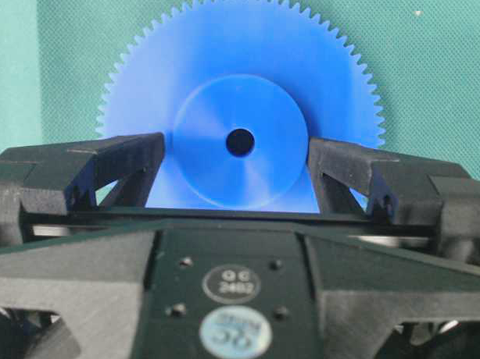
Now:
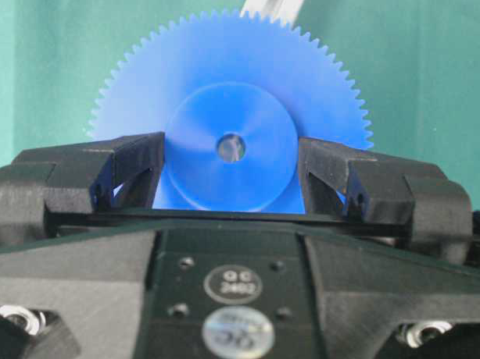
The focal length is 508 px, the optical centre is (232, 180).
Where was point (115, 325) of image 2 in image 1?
moved
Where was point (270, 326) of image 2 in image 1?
moved
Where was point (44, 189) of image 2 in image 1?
moved
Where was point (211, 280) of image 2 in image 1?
moved
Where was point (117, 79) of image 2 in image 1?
moved
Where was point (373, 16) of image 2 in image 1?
out of view
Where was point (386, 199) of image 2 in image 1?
moved
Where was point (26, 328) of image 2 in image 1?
moved
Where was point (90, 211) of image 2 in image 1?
moved
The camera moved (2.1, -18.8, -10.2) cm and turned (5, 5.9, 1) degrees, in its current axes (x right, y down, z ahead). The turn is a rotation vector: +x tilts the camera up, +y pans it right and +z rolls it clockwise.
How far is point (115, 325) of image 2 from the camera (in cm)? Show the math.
Same point in image 1: it moved, so can't triangulate
Estimated depth ≈ 8.3 cm
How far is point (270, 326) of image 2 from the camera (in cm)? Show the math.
Same point in image 1: it moved, so can't triangulate
Estimated depth ≈ 7.6 cm
